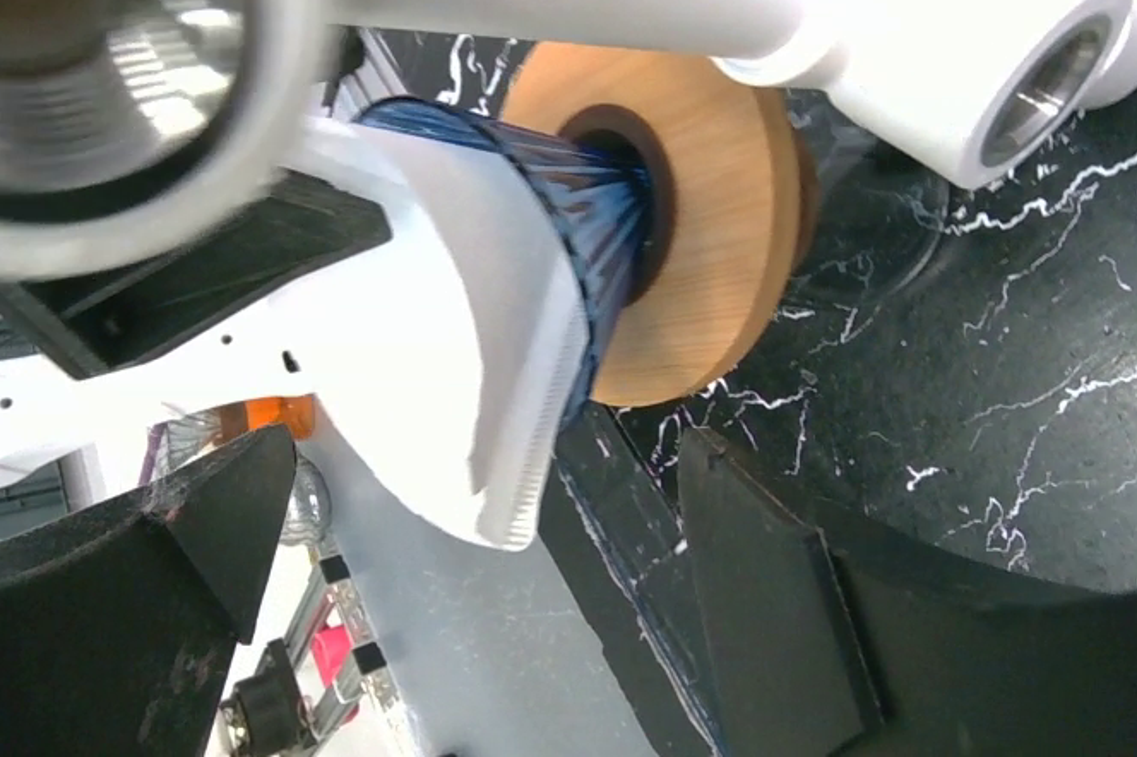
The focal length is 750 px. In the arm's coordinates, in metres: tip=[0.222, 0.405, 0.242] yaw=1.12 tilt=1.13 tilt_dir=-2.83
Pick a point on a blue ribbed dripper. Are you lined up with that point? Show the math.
Blue ribbed dripper: at (589, 184)
Where the gripper would land if it went straight down: (977, 345)
Error right in the picture ≈ -0.025 m
Error up in the picture ≈ 0.054 m
Picture right, in the arm's axes = (cos(yaw), sin(yaw)) = (cos(1.12), sin(1.12)) = (0.436, 0.900)
Picture up, in the arm's axes = (-sin(yaw), cos(yaw)) = (-0.900, 0.436)
Move = error right × picture right + error up × picture up = -0.025 × (0.436, 0.900) + 0.054 × (-0.900, 0.436) = (-0.059, 0.001) m
New position = tip + move = (0.222, 0.405) + (-0.059, 0.001) = (0.163, 0.406) m
Distance to move = √((-0.059)² + 0.001²) = 0.059 m
Lined up (within 0.02 m)? 0.059 ≥ 0.02, so no
